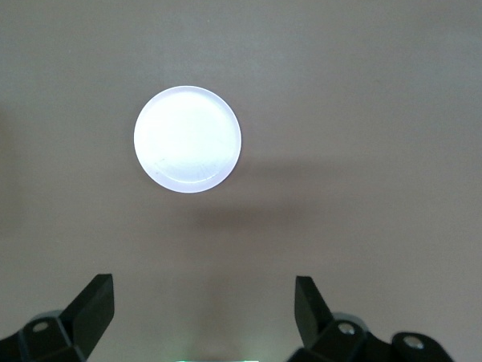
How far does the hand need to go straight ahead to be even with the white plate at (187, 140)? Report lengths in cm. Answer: 39.7 cm or so.
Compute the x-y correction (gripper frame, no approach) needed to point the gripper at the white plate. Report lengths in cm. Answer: Correction is 5.6 cm to the left and 6.8 cm up.
